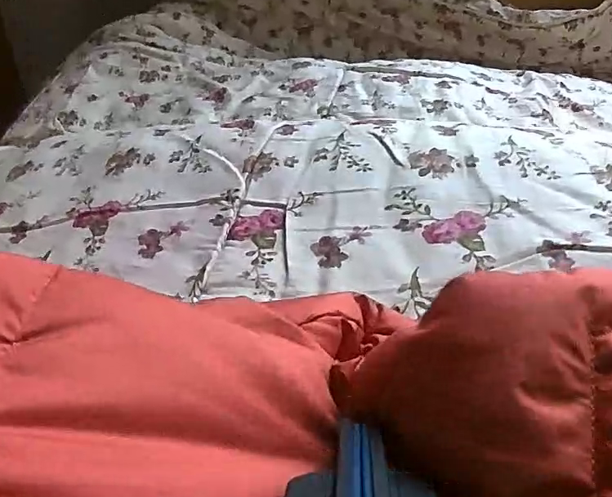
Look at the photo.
What's the range from the camera to pixel column 274, row 428? Roughly is fine.
It's 11 centimetres away.
Check whether the distance from the camera to pixel column 286, row 136 is below 70 centimetres. True or false?
true
What's the camera depth reading for pixel column 98, row 128? Roughly is fine.
Roughly 52 centimetres from the viewpoint.
Distance from pixel column 286, row 136 to pixel column 274, row 428? Roughly is fine.
~23 centimetres
By how much does the camera's distance to pixel column 55, row 31 exceed its distance to pixel column 428, row 364? Roughly is fine.
Looks like 128 centimetres.
Is pixel column 384, row 294 less than 9 centimetres from the camera? True or false?
false
